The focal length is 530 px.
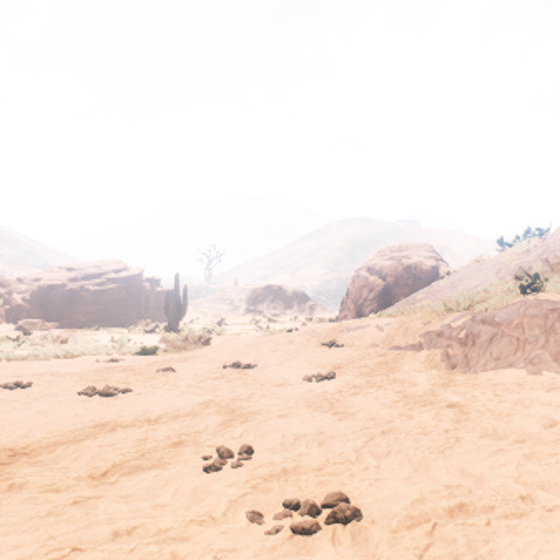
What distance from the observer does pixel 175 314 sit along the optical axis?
2840 cm

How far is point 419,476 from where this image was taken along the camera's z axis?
4.17 metres

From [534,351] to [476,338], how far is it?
4.21ft

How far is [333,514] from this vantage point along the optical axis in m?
3.35

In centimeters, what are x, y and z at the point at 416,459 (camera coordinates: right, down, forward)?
(114, 144, 449)

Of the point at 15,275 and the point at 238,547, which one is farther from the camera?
the point at 15,275

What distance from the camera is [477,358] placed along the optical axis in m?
8.90

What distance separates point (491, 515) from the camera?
130 inches

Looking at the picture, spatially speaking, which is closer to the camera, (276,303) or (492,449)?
(492,449)

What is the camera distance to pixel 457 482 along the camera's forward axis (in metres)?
3.90

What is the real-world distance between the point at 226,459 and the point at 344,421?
5.44ft

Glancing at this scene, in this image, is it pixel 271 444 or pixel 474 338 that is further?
pixel 474 338

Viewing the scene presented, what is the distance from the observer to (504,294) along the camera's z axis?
33.1 feet

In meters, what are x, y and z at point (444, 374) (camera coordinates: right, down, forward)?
(2.68, 1.49, 8.57)

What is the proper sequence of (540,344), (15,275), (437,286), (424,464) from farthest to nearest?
(15,275) → (437,286) → (540,344) → (424,464)

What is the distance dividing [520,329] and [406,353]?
7.66ft

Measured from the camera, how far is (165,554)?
308cm

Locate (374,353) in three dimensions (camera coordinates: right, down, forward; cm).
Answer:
(192, 140, 1062)

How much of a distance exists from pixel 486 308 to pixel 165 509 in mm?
7979

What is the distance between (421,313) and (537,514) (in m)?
9.15

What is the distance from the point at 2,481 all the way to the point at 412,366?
6.68 m

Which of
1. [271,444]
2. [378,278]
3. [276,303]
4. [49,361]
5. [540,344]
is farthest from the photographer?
[276,303]

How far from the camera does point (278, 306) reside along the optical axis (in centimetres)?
5019
